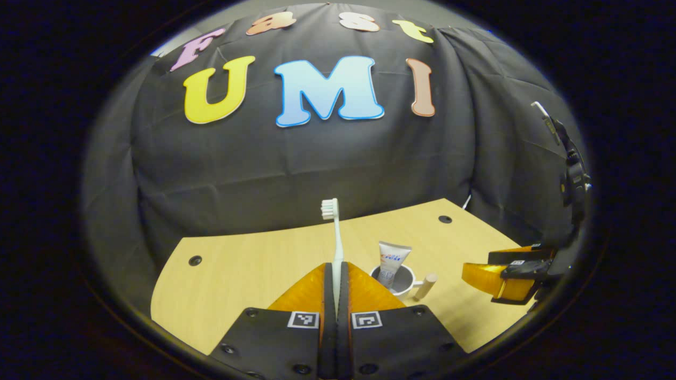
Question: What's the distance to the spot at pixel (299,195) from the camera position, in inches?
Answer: 27 inches

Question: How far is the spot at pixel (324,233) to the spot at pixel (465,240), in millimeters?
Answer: 487 millimeters

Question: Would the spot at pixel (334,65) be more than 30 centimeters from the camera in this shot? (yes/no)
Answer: Yes

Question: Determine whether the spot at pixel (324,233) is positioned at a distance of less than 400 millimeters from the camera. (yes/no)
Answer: No

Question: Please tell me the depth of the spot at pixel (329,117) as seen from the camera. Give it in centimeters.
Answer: 61 centimeters

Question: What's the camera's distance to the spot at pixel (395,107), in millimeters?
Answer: 637 millimeters

